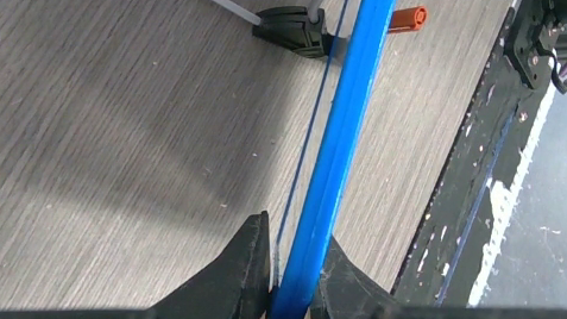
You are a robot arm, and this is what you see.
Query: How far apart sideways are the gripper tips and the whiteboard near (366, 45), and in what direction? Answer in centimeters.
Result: I'd say 1.5 centimeters to the right.
